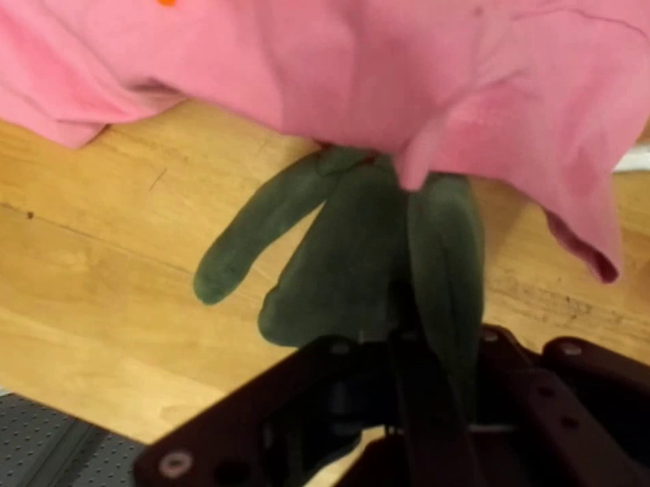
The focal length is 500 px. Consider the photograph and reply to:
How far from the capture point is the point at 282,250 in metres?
0.294

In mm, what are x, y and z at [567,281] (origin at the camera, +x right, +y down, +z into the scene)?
(131, 21, 269)

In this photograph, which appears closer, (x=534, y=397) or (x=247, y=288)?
(x=534, y=397)

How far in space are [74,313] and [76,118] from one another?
14.0 cm

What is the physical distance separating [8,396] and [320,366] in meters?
1.099

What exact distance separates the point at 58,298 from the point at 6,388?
10.1cm

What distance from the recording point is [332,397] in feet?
0.376

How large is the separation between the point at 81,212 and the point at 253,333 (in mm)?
131

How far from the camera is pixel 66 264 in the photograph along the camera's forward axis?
0.328 metres

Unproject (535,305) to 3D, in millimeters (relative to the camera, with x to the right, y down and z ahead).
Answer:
(117, 34, 277)

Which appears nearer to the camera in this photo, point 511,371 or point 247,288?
point 511,371

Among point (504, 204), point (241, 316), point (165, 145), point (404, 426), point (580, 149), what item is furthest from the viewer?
point (241, 316)

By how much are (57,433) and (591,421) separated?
3.418ft

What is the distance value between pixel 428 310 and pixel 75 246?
27.2 centimetres

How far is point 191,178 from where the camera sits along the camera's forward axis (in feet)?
0.954

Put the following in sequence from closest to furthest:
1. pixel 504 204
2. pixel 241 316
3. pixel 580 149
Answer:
pixel 580 149
pixel 504 204
pixel 241 316

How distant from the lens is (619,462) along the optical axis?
7.6 cm

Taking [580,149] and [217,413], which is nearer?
[217,413]

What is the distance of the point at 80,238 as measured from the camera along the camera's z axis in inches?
12.54

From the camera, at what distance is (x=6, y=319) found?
1.158ft

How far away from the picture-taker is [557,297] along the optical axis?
273 millimetres

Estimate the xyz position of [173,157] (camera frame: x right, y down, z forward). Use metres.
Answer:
(-0.087, -0.050, 0.288)

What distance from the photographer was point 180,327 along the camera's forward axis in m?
0.327
